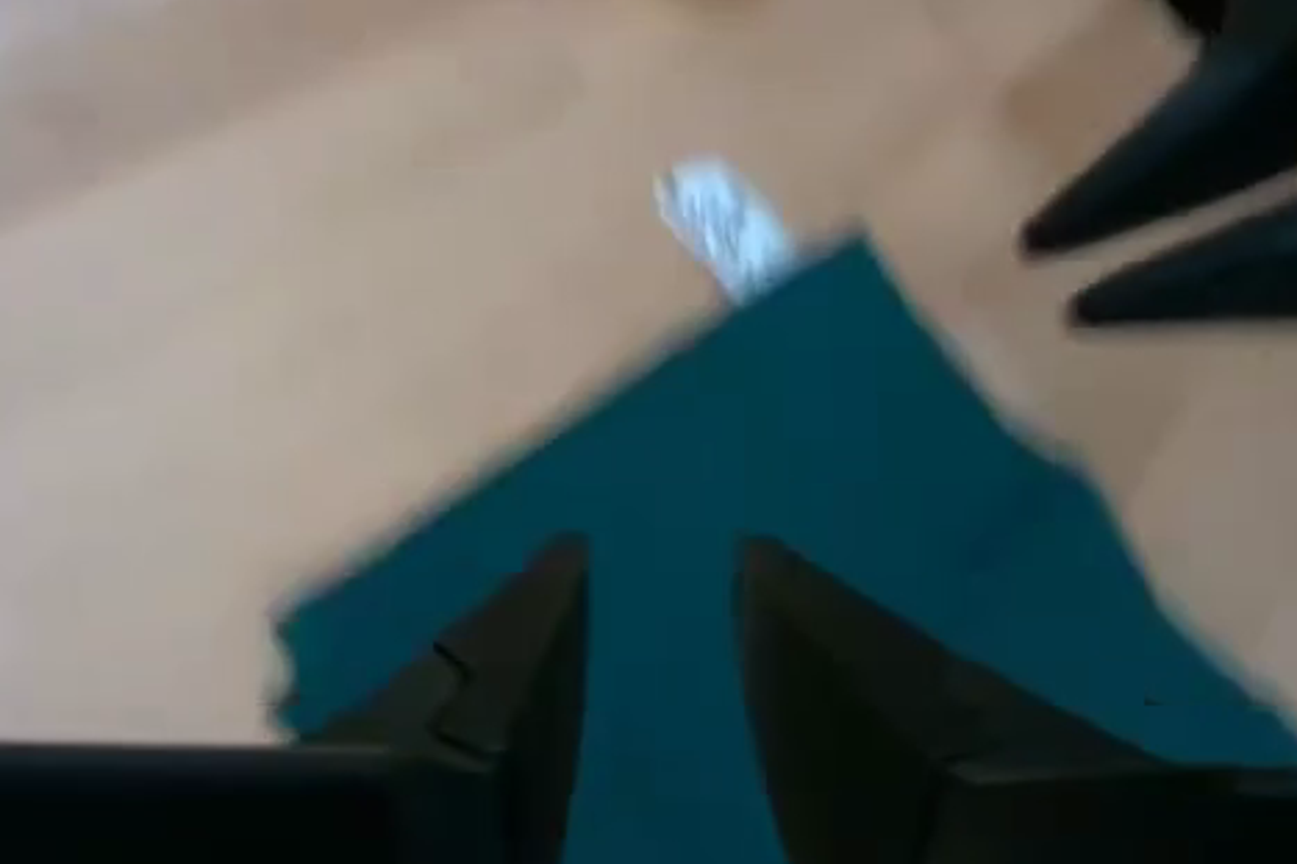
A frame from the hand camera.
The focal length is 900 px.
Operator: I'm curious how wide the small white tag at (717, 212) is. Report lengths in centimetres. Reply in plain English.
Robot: Side to side, the width of the small white tag at (717, 212) is about 5.3 centimeters.
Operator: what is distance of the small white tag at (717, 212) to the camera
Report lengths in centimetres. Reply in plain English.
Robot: The small white tag at (717, 212) has a depth from the camera of 31.4 centimeters.
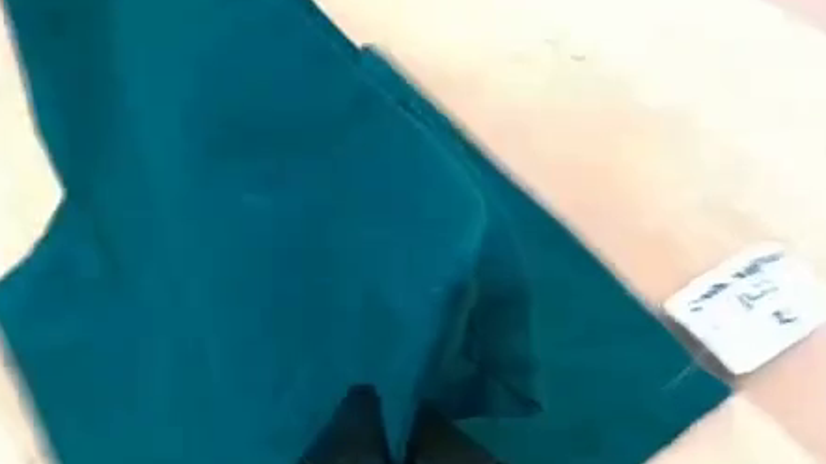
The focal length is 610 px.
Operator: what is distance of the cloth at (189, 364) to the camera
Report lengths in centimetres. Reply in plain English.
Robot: The cloth at (189, 364) has a depth from the camera of 26.9 centimeters.
